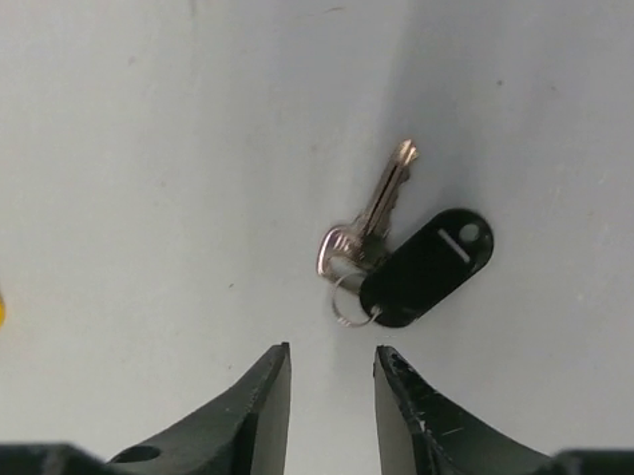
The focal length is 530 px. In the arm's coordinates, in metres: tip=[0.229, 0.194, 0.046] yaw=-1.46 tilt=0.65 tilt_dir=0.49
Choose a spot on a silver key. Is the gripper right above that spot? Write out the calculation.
Silver key: pixel (355, 244)
Where the gripper would land: (361, 316)
Offset right in the picture ≈ -0.003 m
Offset up in the picture ≈ 0.026 m
Picture right, in the arm's axes = (cos(yaw), sin(yaw)) = (cos(-1.46), sin(-1.46)) = (0.111, -0.994)
Picture up, in the arm's axes = (-sin(yaw), cos(yaw)) = (0.994, 0.111)
Move = offset right × picture right + offset up × picture up = -0.003 × (0.111, -0.994) + 0.026 × (0.994, 0.111) = (0.026, 0.006) m
Target = tip + move = (0.229, 0.194) + (0.026, 0.006) = (0.255, 0.200) m
Length of the move = √(0.026² + 0.006²) = 0.027 m
Lined up (within 0.02 m)? 0.027 ≥ 0.02, so no
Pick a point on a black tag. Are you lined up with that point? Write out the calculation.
Black tag: pixel (454, 246)
Where the gripper would land: (361, 316)
Offset right in the picture ≈ 0.030 m
Offset up in the picture ≈ 0.027 m
Picture right, in the arm's axes = (cos(yaw), sin(yaw)) = (cos(-1.46), sin(-1.46)) = (0.111, -0.994)
Picture up, in the arm's axes = (-sin(yaw), cos(yaw)) = (0.994, 0.111)
Move = offset right × picture right + offset up × picture up = 0.030 × (0.111, -0.994) + 0.027 × (0.994, 0.111) = (0.030, -0.027) m
Target = tip + move = (0.229, 0.194) + (0.030, -0.027) = (0.259, 0.167) m
Length of the move = √(0.030² + (-0.027)²) = 0.040 m
Lined up (within 0.02 m)? 0.040 ≥ 0.02, so no
